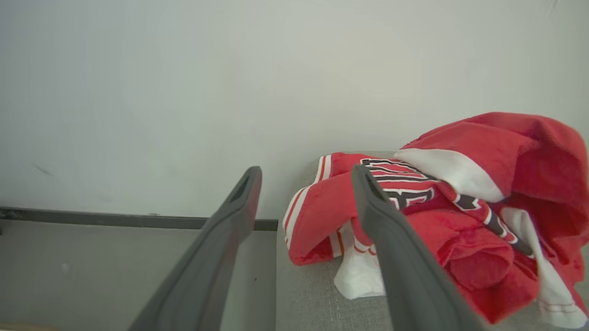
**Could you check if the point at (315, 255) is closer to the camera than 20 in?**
Yep.

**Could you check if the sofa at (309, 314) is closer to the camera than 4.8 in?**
Nope.

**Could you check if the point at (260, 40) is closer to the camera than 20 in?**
Yep.

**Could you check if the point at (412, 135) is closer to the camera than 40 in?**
Yep.

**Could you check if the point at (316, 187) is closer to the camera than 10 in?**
Yep.

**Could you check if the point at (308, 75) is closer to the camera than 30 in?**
Yep.

